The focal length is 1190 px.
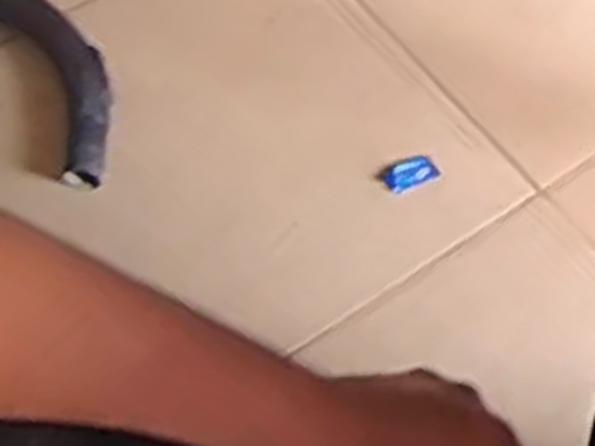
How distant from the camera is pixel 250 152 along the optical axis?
0.977 meters

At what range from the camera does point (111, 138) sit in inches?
38.91

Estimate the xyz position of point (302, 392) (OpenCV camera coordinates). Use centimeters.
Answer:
(0.2, 5.5, 38.8)

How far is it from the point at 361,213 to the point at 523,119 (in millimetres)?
169

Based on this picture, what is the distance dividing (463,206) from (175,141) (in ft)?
0.800

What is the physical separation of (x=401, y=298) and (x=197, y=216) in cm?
18.1

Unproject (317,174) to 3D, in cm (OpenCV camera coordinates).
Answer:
(1.6, -3.9, 96.0)

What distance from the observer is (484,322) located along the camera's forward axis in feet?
2.841

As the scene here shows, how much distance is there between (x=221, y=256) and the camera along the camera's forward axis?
0.941 m

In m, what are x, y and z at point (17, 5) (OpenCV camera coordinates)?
(-0.239, -0.187, 1.040)

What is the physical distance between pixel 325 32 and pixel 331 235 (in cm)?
20.7

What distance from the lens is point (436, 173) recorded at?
95.8 cm

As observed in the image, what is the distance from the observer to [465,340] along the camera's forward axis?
2.824ft

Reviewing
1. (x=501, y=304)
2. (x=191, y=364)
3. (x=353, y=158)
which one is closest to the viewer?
(x=191, y=364)

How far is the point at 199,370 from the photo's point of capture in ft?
1.221

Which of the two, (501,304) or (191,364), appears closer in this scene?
(191,364)

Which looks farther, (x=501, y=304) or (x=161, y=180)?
(x=161, y=180)

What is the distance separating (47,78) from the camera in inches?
40.38

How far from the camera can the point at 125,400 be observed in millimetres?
373

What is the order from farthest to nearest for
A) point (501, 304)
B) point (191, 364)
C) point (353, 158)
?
point (353, 158)
point (501, 304)
point (191, 364)

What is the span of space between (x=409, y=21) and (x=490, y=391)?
370 mm

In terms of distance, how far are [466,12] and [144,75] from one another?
29.0 cm
